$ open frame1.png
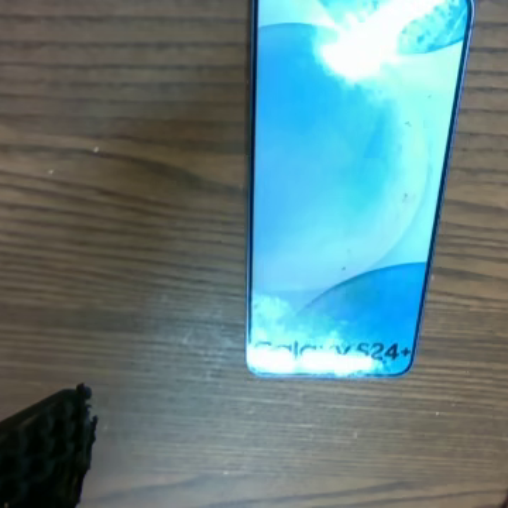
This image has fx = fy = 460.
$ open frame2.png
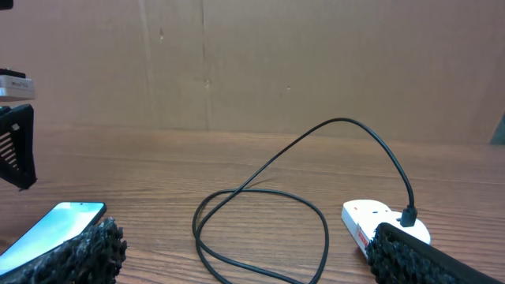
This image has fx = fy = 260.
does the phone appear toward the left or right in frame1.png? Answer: Right.
